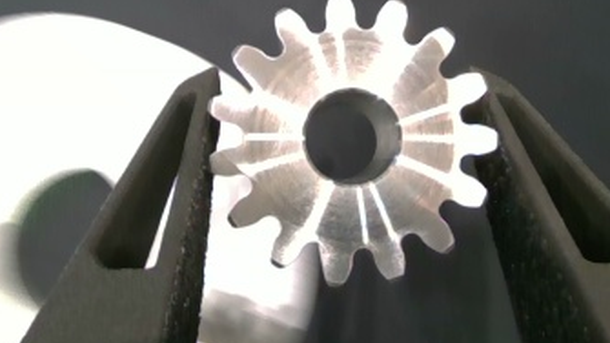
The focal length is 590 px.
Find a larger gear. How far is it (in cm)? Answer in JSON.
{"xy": [354, 68], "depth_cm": 9.8}
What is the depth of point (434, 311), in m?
0.189
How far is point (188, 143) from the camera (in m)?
0.099
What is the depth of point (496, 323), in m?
0.189
